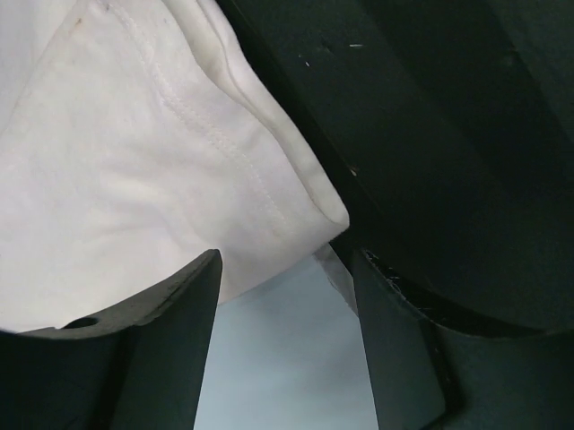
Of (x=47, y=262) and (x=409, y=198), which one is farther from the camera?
(x=47, y=262)

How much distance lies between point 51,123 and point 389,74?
164 mm

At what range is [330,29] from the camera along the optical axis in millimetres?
111

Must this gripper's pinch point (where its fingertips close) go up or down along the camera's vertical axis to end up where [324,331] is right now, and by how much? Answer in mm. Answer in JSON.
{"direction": "down", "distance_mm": 36}

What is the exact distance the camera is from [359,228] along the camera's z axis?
0.448 feet

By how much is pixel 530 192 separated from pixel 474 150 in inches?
0.84

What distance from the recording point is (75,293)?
227 millimetres

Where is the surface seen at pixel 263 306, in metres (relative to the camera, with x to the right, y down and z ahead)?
(-0.013, 0.044, 0.174)

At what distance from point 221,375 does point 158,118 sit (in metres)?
0.149

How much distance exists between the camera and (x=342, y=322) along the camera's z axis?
0.525 feet

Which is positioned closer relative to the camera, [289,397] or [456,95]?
[456,95]

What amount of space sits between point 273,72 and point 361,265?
0.259 ft

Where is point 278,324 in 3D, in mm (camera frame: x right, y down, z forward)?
(-6, 53, 175)

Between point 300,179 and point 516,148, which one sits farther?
point 300,179

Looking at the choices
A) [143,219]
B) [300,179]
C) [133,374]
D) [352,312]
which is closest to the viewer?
[133,374]

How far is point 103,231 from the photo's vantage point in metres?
0.195

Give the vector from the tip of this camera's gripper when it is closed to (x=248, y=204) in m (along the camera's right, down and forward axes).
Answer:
(-0.016, -0.023, 0.002)

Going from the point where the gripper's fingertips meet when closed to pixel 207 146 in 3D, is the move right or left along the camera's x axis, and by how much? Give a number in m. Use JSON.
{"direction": "left", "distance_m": 0.033}

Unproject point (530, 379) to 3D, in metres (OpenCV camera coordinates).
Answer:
(0.032, 0.022, 0.047)

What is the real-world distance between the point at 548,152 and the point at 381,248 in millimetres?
61

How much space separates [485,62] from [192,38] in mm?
99

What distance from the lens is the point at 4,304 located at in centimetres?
26.7

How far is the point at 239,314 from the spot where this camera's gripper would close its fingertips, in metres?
0.052

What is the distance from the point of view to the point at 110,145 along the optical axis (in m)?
0.167

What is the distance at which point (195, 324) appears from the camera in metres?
0.110

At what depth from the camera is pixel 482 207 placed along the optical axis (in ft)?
0.378

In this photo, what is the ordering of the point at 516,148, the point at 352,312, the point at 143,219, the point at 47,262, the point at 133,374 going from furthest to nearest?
the point at 47,262 → the point at 143,219 → the point at 352,312 → the point at 516,148 → the point at 133,374
